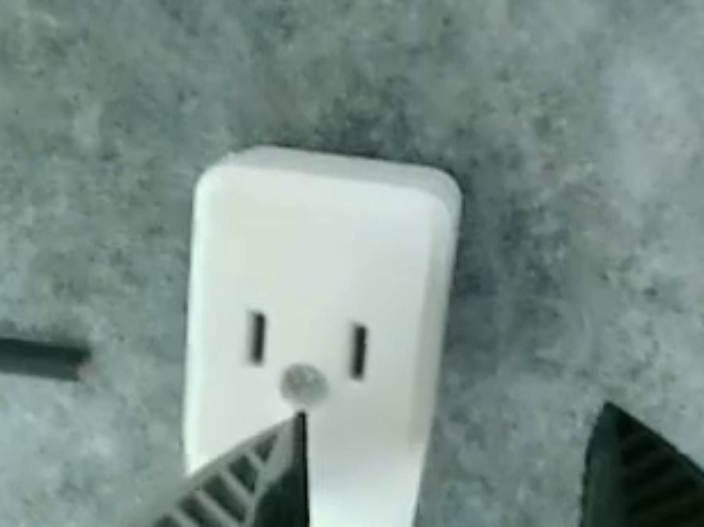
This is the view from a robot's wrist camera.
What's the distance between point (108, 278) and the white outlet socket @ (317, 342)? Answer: approx. 1.2 inches
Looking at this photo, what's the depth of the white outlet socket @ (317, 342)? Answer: approx. 4.6 inches
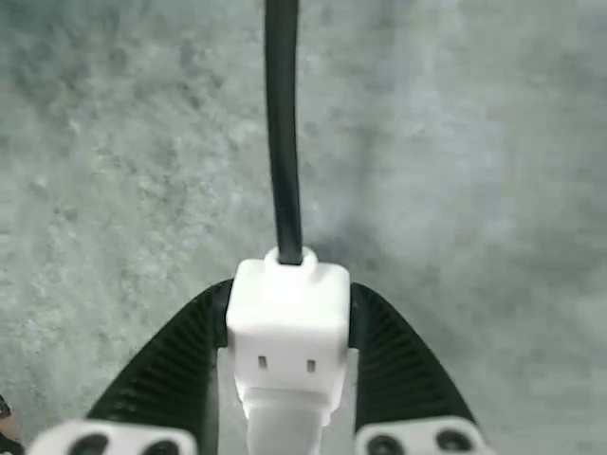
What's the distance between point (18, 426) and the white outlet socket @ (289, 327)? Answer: approx. 6.8 inches
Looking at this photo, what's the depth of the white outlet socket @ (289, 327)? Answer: approx. 4.4 inches
